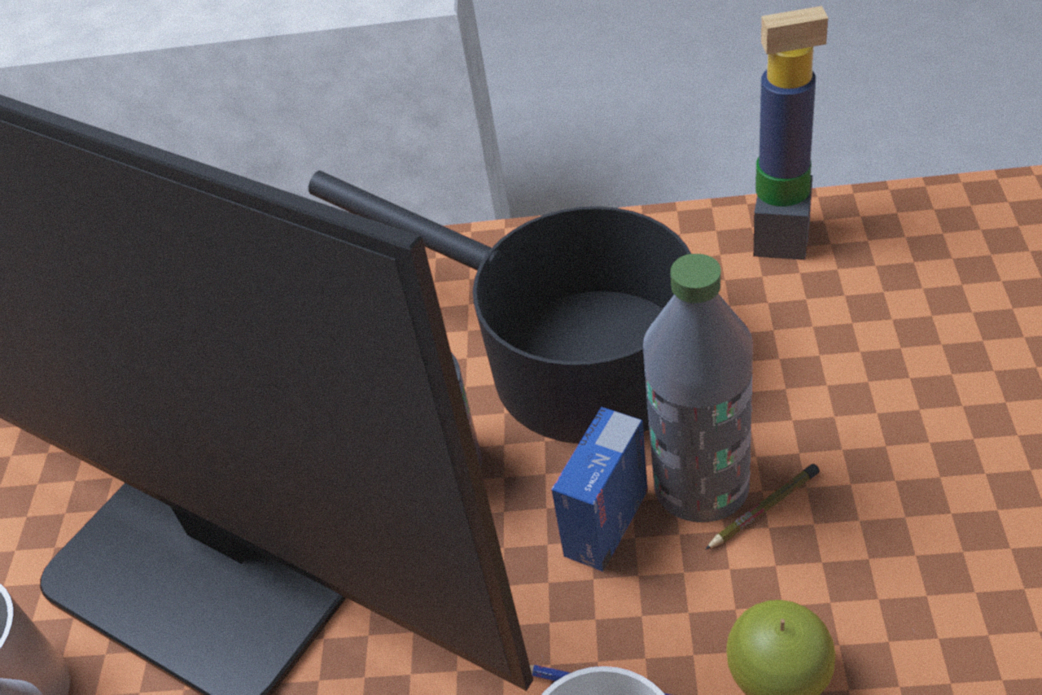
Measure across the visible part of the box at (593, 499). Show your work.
Actual span ≈ 11.2 cm
Endpoints: (563, 555), (638, 419)
Span in pixels = sqrt((638 - 563)^2 + (555 - 419)^2) = 155 px
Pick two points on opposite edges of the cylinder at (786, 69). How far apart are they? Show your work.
Actual span ≈ 3.3 cm
Endpoints: (767, 73), (811, 66)
Span in pixels = sqrt((811 - 767)^2 + (73 - 66)^2) = 45 px
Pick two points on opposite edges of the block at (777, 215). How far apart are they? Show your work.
Actual span ≈ 4.5 cm
Endpoints: (754, 214), (809, 217)
Span in pixels = sqrt((809 - 754)^2 + (217 - 214)^2) = 55 px
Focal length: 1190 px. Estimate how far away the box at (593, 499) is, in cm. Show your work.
Distance from the camera = focal length * actual span / span in pixels = 1190 * 11.2 / 155 = 86.0 cm
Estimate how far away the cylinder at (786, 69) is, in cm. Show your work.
Distance from the camera = focal length * actual span / span in pixels = 1190 * 3.3 / 45 = 87.3 cm
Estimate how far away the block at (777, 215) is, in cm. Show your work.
Distance from the camera = focal length * actual span / span in pixels = 1190 * 4.5 / 55 = 97.4 cm
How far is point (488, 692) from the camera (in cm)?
78.5
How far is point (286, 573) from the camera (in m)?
0.857
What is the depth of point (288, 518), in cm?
71.6
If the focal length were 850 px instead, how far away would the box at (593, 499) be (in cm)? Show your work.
Distance from the camera = focal length * actual span / span in pixels = 850 * 11.2 / 155 = 61.4 cm
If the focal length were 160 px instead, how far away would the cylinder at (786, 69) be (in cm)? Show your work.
Distance from the camera = focal length * actual span / span in pixels = 160 * 3.3 / 45 = 11.7 cm
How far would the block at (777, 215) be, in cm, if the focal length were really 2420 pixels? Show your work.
Distance from the camera = focal length * actual span / span in pixels = 2420 * 4.5 / 55 = 198.0 cm
